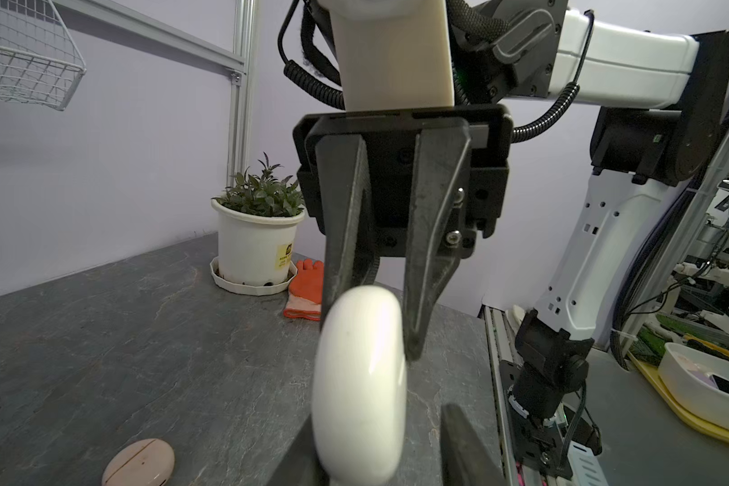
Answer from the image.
Shift needed to aim at the pink case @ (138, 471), excluding any forward motion in cm? No need to be exact. Just the number. Count right and up as positive.
(-20, -18)
How far forward, along the gripper's axis, is the pink case from the tips of the jaws in cm? No need to be exact. Just the number.
9
